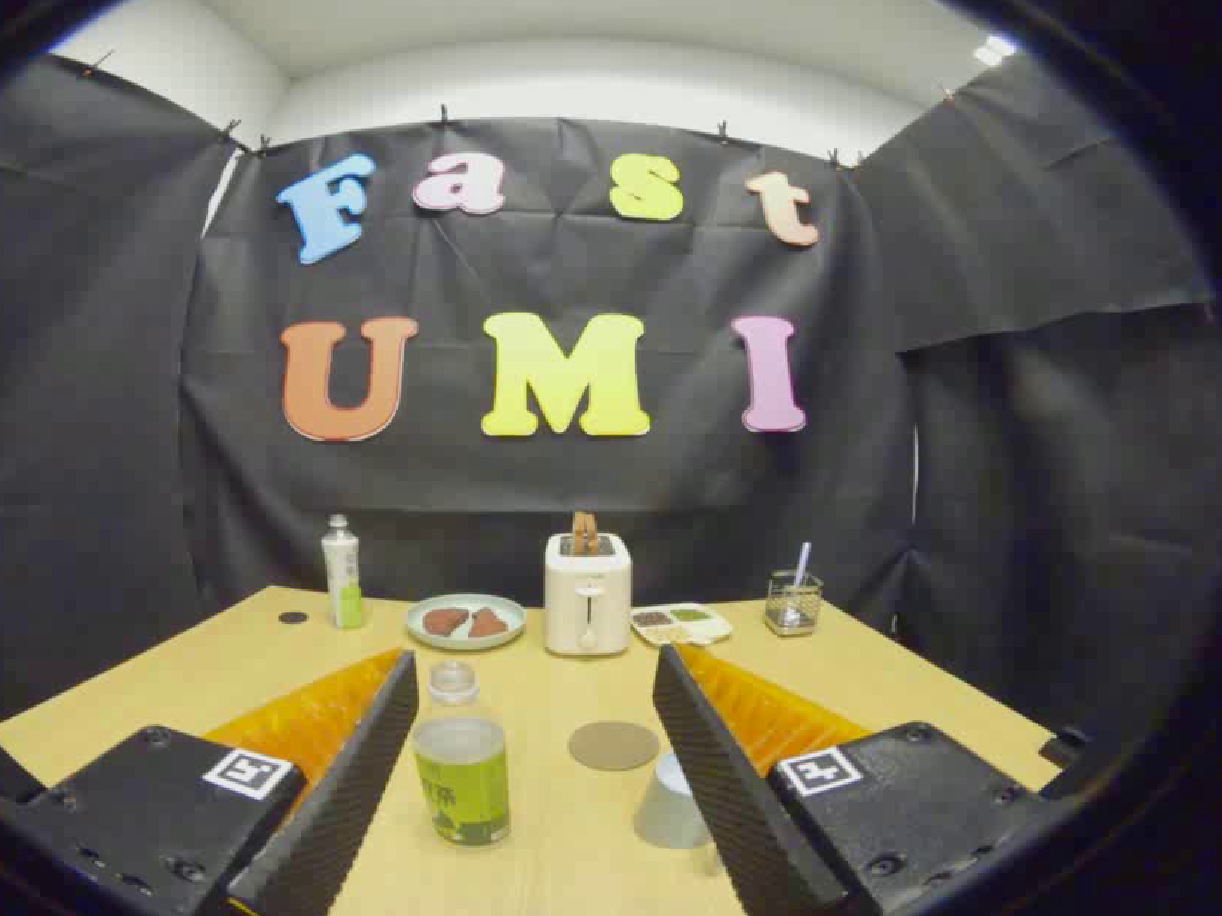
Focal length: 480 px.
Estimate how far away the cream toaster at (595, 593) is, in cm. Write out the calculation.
Physical size ≈ 11.6 cm
Edge pixels: (545, 593), (630, 593)
Size in the image = 630 - 545 = 85 px
Depth = focal length × physical size / size in the image = 480 × 11.6 / 85 = 65.5 cm
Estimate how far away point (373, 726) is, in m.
0.10
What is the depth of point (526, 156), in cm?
100.5
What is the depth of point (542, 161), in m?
1.00
